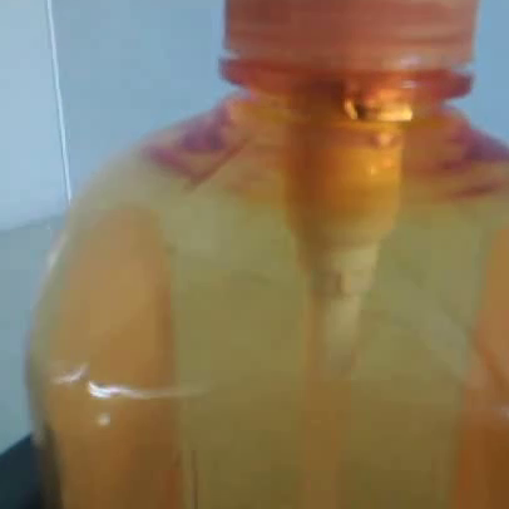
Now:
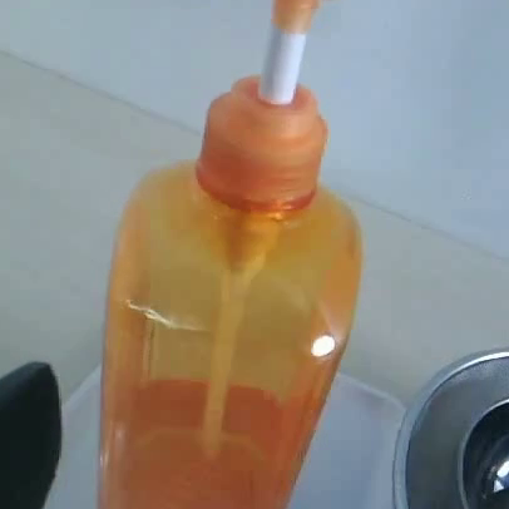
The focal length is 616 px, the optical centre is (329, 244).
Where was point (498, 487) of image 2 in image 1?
out of view
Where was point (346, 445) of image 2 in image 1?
out of view
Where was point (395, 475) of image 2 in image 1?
out of view
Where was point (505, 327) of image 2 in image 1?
out of view
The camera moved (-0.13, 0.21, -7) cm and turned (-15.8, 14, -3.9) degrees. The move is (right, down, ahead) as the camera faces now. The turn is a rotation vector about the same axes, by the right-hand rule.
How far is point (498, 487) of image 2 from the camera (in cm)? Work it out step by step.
Match in image 1: out of view, so can't triangulate
Estimated depth ≈ 31.8 cm
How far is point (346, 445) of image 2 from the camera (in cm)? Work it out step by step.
Match in image 1: out of view, so can't triangulate
Estimated depth ≈ 38.3 cm
